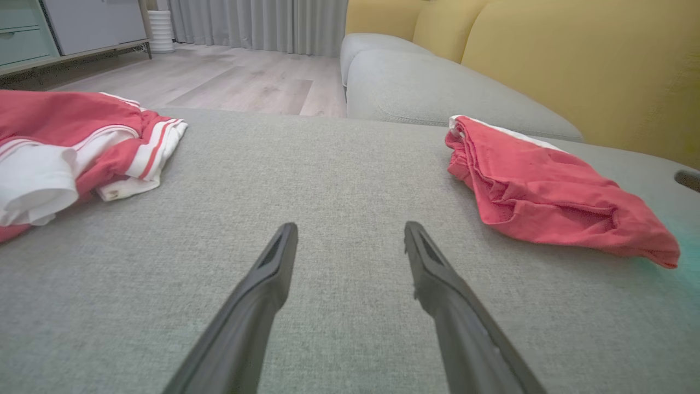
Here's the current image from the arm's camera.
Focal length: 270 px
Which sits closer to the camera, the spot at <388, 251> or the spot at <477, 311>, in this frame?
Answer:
spot at <477, 311>
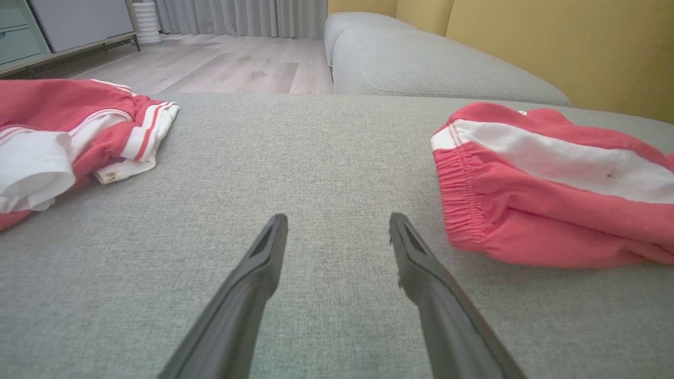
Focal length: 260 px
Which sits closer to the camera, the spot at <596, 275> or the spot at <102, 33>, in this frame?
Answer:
spot at <596, 275>
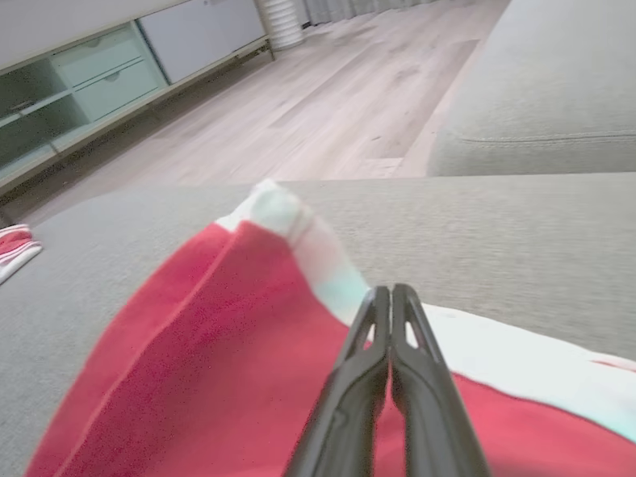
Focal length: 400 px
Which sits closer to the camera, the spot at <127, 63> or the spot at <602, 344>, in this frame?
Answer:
spot at <602, 344>
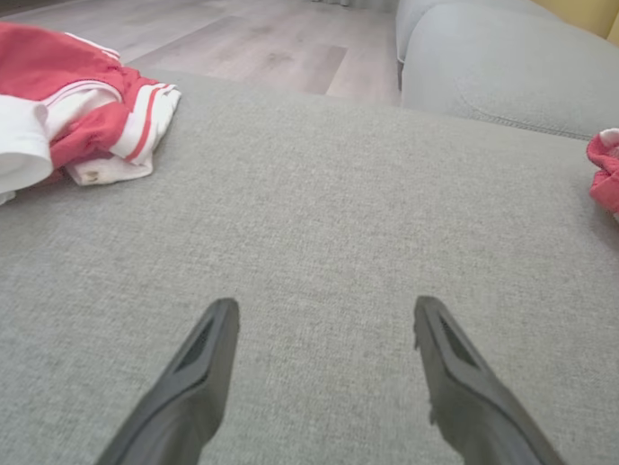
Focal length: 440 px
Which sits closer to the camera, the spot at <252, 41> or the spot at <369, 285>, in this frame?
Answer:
spot at <369, 285>
